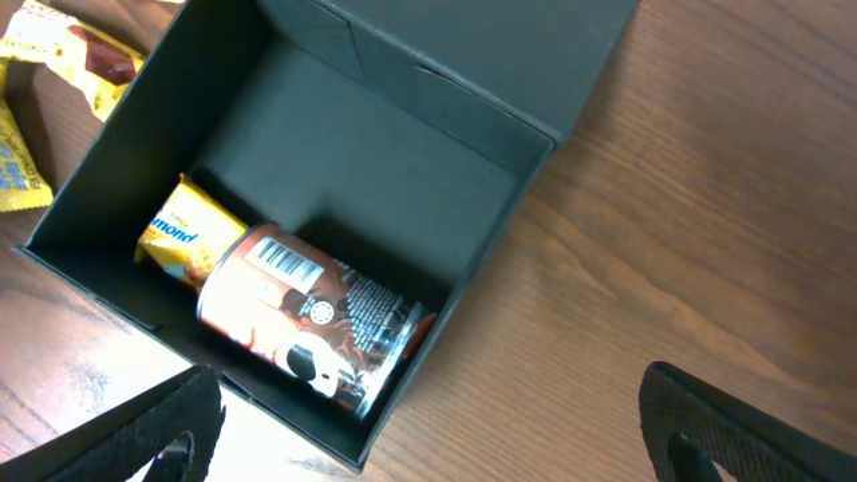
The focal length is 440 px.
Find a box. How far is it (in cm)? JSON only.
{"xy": [364, 118], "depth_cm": 28.8}
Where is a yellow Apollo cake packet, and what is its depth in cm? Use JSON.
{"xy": [192, 233], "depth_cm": 25.5}
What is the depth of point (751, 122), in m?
0.287
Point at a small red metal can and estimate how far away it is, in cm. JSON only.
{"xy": [289, 301], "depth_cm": 21.3}
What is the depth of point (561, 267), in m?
0.280
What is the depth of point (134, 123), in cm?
22.6
